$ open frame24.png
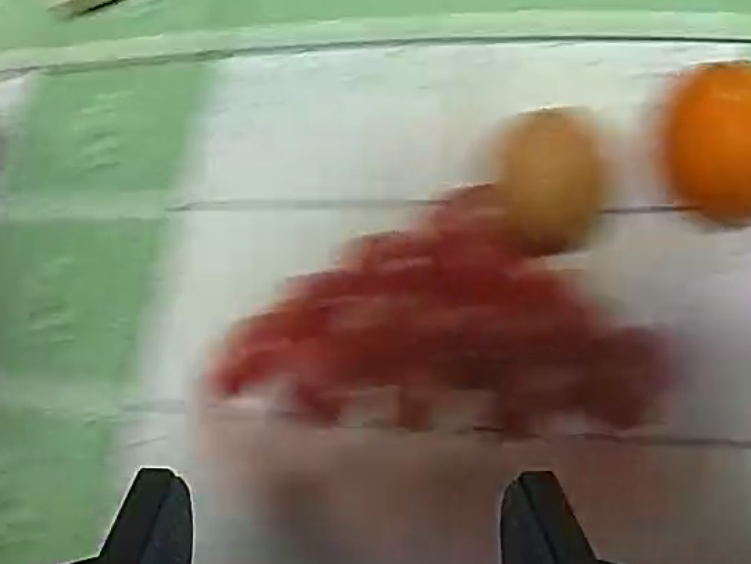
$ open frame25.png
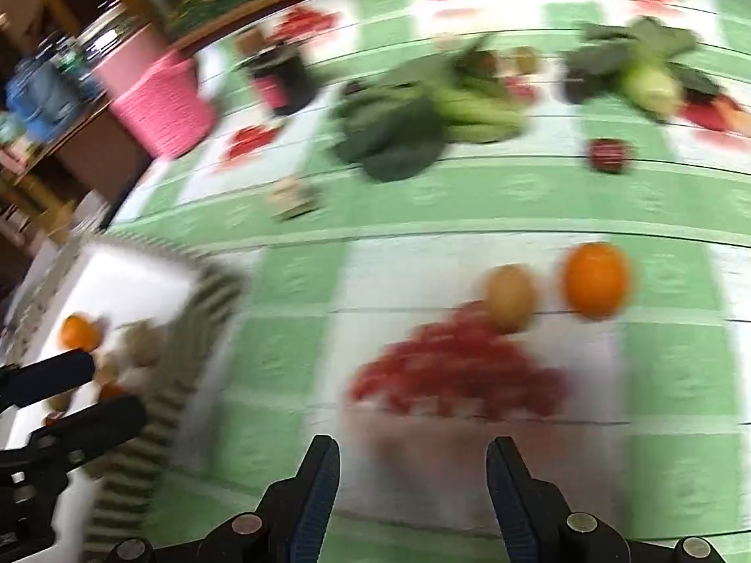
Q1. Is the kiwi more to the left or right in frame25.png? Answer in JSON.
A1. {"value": "right"}

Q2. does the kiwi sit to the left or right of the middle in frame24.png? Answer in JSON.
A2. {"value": "right"}

